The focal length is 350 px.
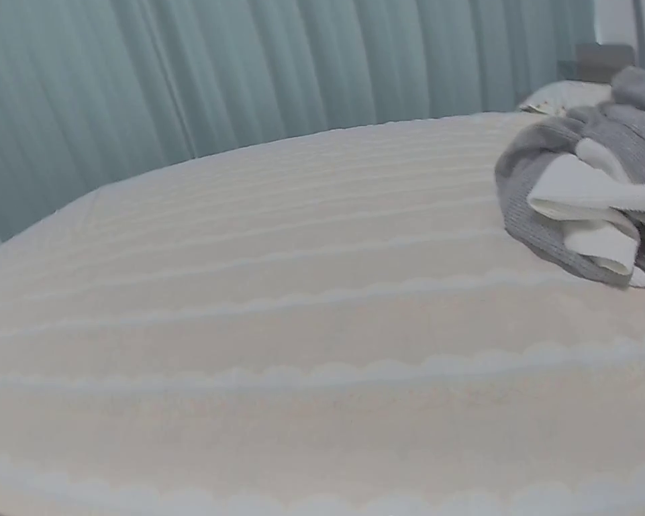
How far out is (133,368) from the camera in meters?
0.202

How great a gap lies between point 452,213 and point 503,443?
0.864 feet

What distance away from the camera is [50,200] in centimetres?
168.8

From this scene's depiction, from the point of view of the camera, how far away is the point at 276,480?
12.6cm

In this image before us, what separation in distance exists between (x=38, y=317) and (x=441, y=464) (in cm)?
40.3

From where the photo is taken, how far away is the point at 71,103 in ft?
4.791

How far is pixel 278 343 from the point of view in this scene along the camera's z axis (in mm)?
210

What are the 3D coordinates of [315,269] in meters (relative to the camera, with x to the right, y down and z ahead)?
(-0.006, 0.009, 0.291)

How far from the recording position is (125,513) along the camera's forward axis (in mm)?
108

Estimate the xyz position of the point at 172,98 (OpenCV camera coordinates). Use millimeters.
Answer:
(-615, -748, 1461)

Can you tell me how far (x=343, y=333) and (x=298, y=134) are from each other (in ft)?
4.671

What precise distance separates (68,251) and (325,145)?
0.605m

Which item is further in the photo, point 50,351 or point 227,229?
point 227,229

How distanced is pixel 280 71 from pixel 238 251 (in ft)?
4.300

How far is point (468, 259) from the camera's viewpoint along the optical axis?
277 millimetres

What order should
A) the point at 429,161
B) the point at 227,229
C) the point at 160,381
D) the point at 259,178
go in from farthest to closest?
the point at 259,178, the point at 429,161, the point at 227,229, the point at 160,381

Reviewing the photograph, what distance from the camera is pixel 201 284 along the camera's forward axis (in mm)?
296

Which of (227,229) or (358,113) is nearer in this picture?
(227,229)

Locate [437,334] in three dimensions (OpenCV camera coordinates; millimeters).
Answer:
(68, 41, 203)

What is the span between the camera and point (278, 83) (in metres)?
1.435

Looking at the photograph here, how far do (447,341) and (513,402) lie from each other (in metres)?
0.052

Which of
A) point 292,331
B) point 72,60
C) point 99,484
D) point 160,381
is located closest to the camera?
point 99,484

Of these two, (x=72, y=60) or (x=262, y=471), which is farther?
(x=72, y=60)
